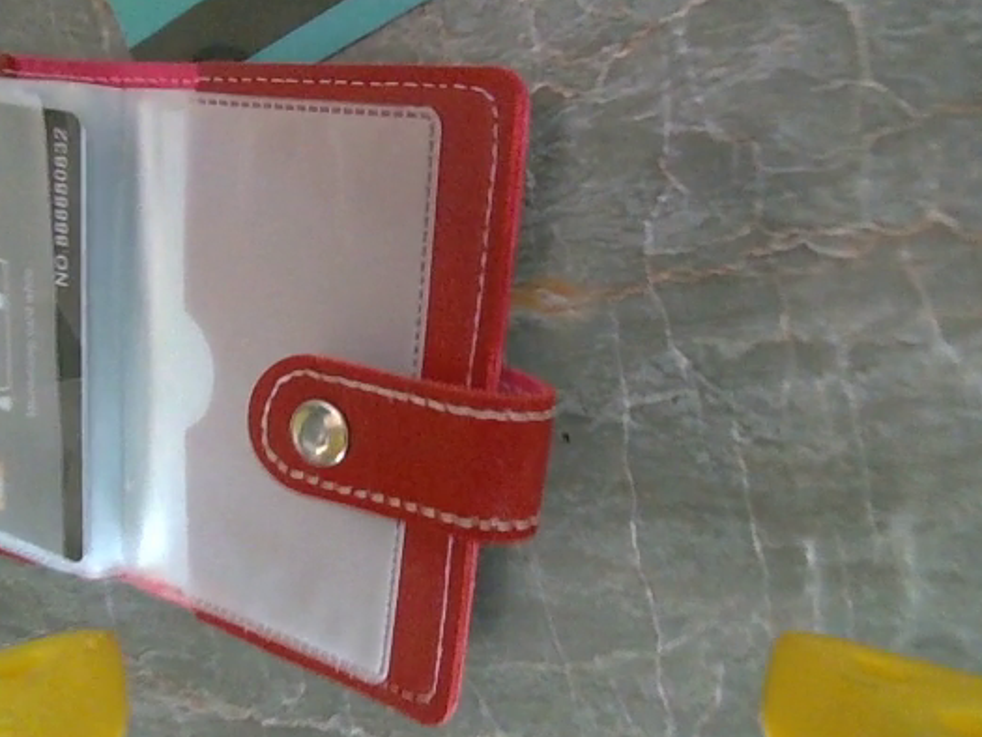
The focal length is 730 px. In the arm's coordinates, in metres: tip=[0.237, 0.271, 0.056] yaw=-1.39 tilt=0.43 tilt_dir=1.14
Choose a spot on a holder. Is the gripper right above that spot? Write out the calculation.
Holder: at (464, 511)
Going straight down, the gripper lands at: (522, 549)
Offset right in the picture: about -0.002 m
Offset up in the picture: about 0.017 m
Picture right, in the arm's axes = (cos(yaw), sin(yaw)) = (cos(-1.39), sin(-1.39)) = (0.180, -0.984)
Picture up, in the arm's axes = (-sin(yaw), cos(yaw)) = (0.984, 0.180)
Move = offset right * picture right + offset up * picture up = -0.002 * (0.180, -0.984) + 0.017 * (0.984, 0.180) = (0.016, 0.005) m
New position = tip + move = (0.237, 0.271) + (0.016, 0.005) = (0.253, 0.276) m
Distance to move = sqrt(0.016^2 + 0.005^2) = 0.017 m
Lined up (within 0.02 m)? 0.017 < 0.02, so yes
